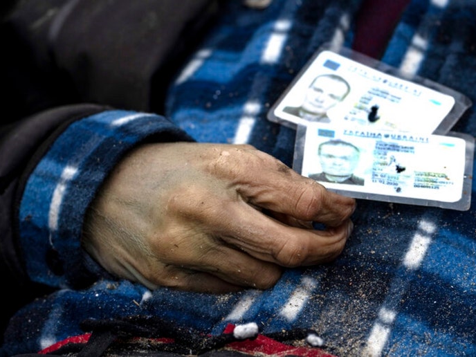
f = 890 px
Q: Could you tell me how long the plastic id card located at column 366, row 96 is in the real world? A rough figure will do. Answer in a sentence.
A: I'd say 0.09 m.
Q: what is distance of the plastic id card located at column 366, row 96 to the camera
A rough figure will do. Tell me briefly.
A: Estimated at 0.43 m.
